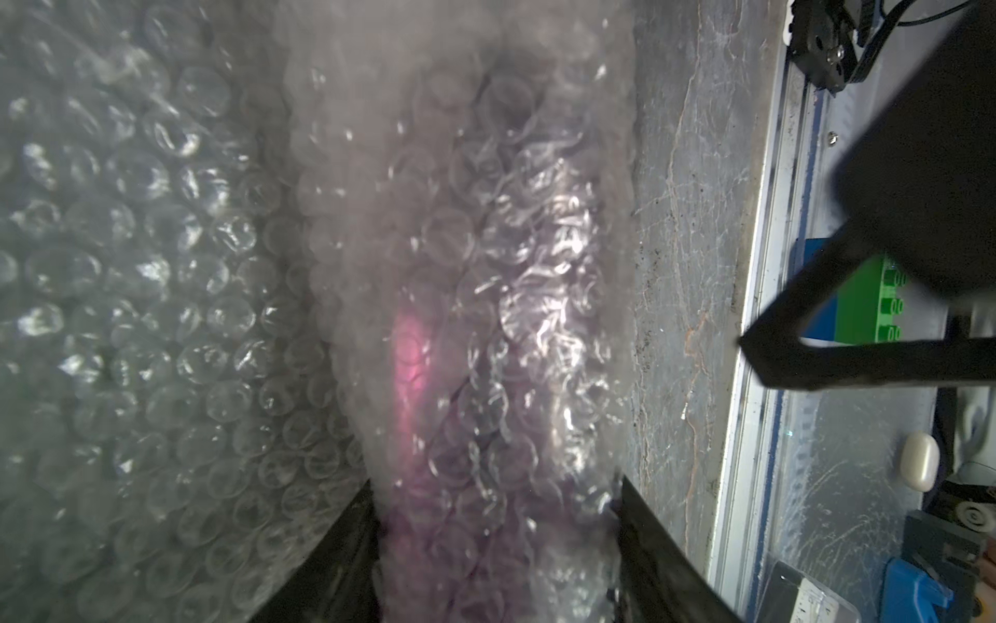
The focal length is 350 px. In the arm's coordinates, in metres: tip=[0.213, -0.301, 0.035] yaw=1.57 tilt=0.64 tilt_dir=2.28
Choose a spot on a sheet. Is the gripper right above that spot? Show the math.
Sheet: pixel (136, 271)
Where the gripper would land: (458, 454)
Offset right in the picture ≈ -0.074 m
Offset up in the picture ≈ 0.058 m
Picture right, in the arm's axes = (cos(yaw), sin(yaw)) = (cos(1.57), sin(1.57)) = (0.001, 1.000)
Picture up, in the arm's axes = (-sin(yaw), cos(yaw)) = (-1.000, 0.001)
Move = offset right × picture right + offset up × picture up = -0.074 × (0.001, 1.000) + 0.058 × (-1.000, 0.001) = (-0.058, -0.074) m
New position = tip + move = (0.213, -0.301) + (-0.058, -0.074) = (0.155, -0.375) m
Length of the move = √((-0.058)² + (-0.074)²) = 0.094 m
Lined up (within 0.02 m)? 0.094 ≥ 0.02, so no
